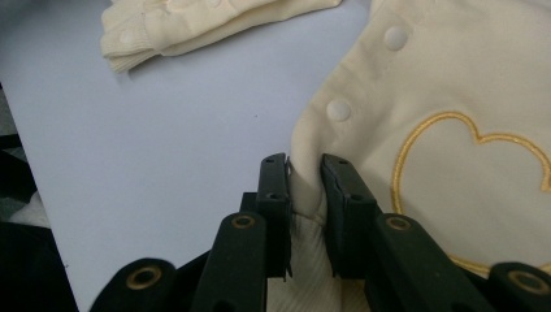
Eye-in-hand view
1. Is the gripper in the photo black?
Yes, the gripper is black.
2. What distance is the point at <532, 133> from the camera at, in centimetres?
8.7
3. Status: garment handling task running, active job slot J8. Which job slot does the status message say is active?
J8
4. Checking: how far is the point at <174, 92> from my camera right now, in centimetres?
17.0
5. Could you figure out which of the point at pixel <468, 176> and the point at <241, 126> is farther away?
point at <241, 126>
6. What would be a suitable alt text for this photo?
A black gripper holds the edge of a cream-coloured garment on a pale surface.
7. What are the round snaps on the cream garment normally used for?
Fastening the garment closed
8. Depth ordering question: the point at <490, 146> in front of the point at <342, 13> relative to the camera?
yes
